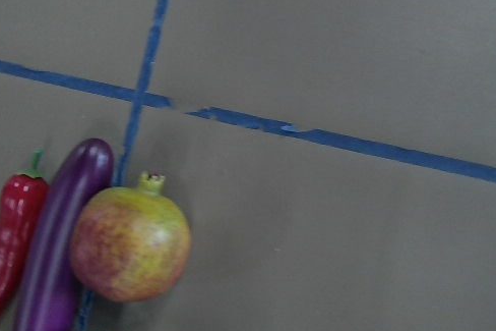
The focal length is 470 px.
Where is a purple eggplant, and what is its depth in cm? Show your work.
Pixel: (50, 288)
Opposite edges: (25, 274), (81, 288)
Size in the image = sqrt((81 - 25)^2 + (288 - 274)^2) = 58 px
True size: about 4.0 cm
Depth = focal length * true size / size in the image = 470 * 4.0 / 58 = 32.4 cm
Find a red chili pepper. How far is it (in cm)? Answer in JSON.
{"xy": [24, 187], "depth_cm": 34.9}
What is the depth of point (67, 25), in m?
0.390
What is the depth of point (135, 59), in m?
0.376
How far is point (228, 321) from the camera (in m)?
0.346
